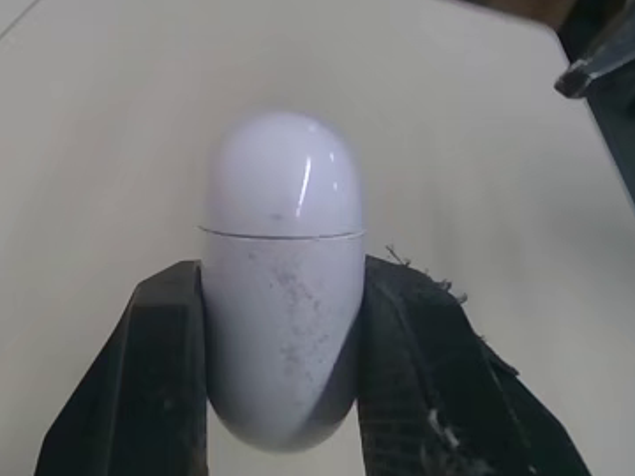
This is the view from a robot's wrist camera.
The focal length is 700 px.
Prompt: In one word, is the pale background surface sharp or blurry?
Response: Blurry

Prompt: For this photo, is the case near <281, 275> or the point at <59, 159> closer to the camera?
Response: case near <281, 275>

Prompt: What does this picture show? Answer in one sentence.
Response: It shows a scuffed white capsule-shaped case between two dark gripper fingers above a pale surface.

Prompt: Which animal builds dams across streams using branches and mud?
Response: The beaver

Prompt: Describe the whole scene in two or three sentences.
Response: A glossy white, pill-shaped object with a thin seam around it, which looks like an earbud case, sits between two dark gripper fingers. The finger on the right has a frayed, worn edge. Behind them is a plain pale surface, with a dark pointed object poking in at the upper right.

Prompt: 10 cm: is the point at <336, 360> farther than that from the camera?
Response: Nope

